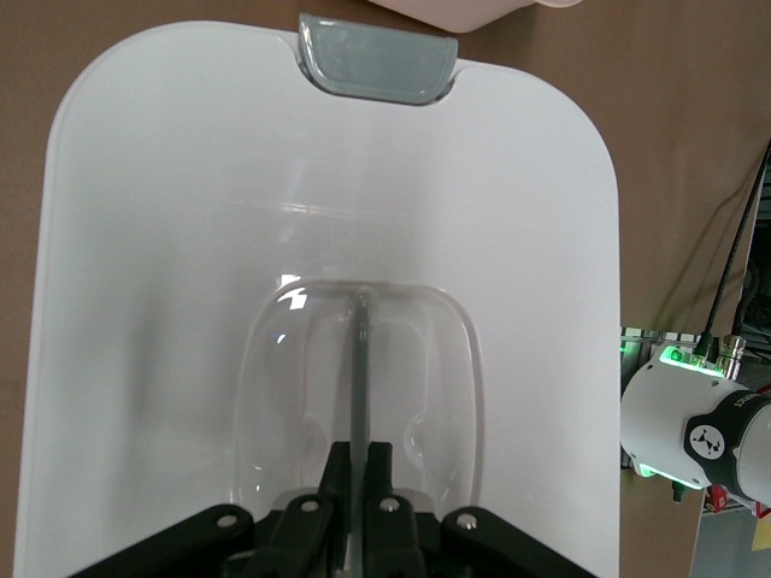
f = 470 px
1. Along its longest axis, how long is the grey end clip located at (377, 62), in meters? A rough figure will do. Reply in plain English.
Physically, the grey end clip located at (377, 62) is about 0.06 meters in length.
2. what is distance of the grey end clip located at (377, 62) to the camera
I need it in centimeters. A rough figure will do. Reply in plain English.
The grey end clip located at (377, 62) appears at a camera distance of 19 centimeters.
